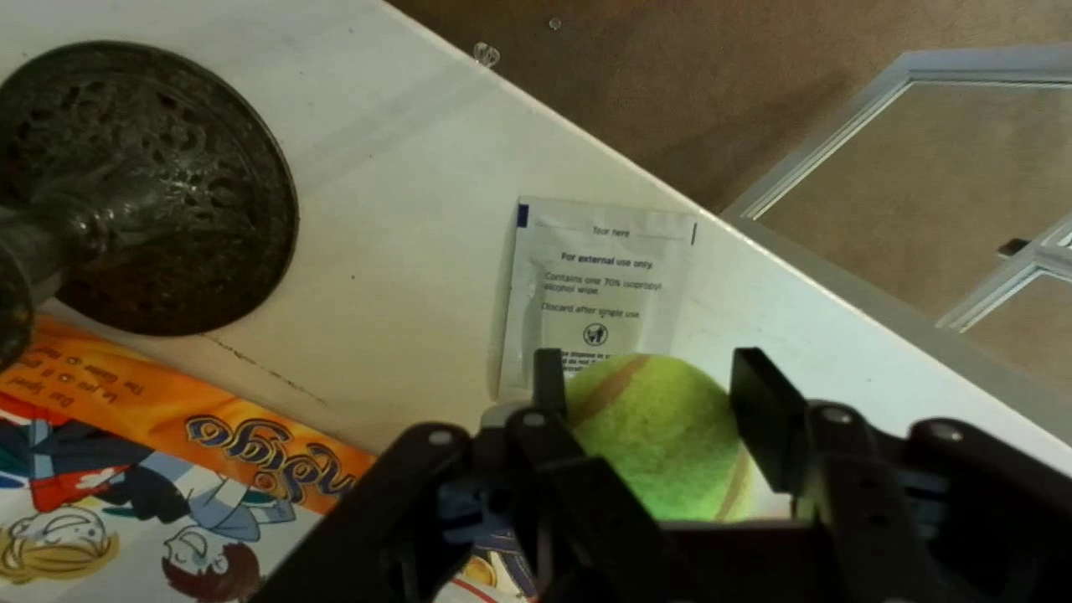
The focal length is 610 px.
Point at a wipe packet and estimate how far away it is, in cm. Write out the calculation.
Pixel: (600, 254)
Edges: (509, 298), (675, 315)
Size in pixels = sqrt((675 - 509)^2 + (315 - 298)^2) = 167 px
Physical size ≈ 6.2 cm
Distance = focal length * physical size / size in pixels = 610 * 6.2 / 167 = 22.6 cm
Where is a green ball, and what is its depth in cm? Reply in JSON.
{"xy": [649, 413], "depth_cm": 15.6}
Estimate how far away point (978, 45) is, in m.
1.244
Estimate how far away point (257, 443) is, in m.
0.208
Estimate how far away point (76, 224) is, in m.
0.155
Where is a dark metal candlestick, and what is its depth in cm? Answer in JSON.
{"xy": [151, 206], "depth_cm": 17.4}
